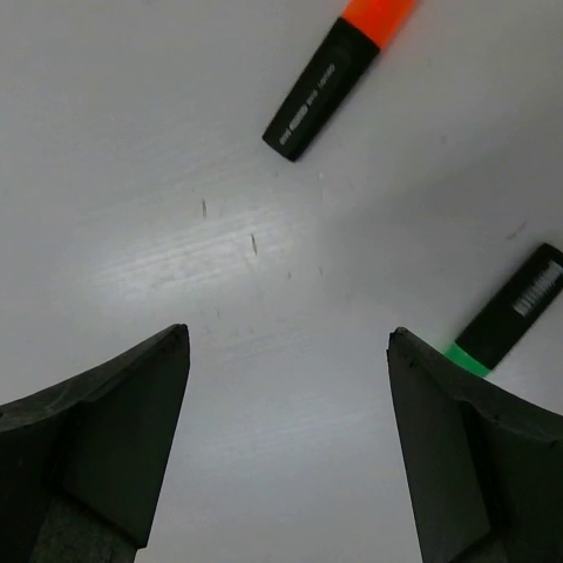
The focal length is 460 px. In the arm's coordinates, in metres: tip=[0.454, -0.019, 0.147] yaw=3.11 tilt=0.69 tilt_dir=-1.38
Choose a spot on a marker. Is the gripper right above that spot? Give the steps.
Marker: pixel (368, 24)
Where the gripper would land: (335, 269)
Gap right in the image ≈ 0.018 m
Gap up in the image ≈ 0.127 m
Image right, in the arm's axes = (cos(yaw), sin(yaw)) = (cos(3.11), sin(3.11)) = (-1.000, 0.032)
Image up, in the arm's axes = (-sin(yaw), cos(yaw)) = (-0.032, -1.000)
Move = gap right * image right + gap up * image up = 0.018 * (-1.000, 0.032) + 0.127 * (-0.032, -1.000) = (-0.022, -0.126) m
New position = tip + move = (0.454, -0.019) + (-0.022, -0.126) = (0.432, -0.145) m
Distance to move = sqrt((-0.022)^2 + (-0.126)^2) = 0.128 m
Lined up (within 0.02 m)? 0.128 >= 0.02, so no
